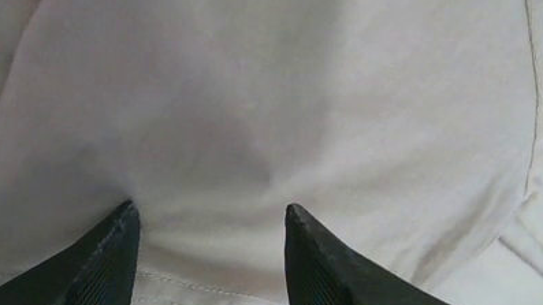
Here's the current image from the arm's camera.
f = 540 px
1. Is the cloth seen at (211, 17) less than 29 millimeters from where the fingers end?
No.
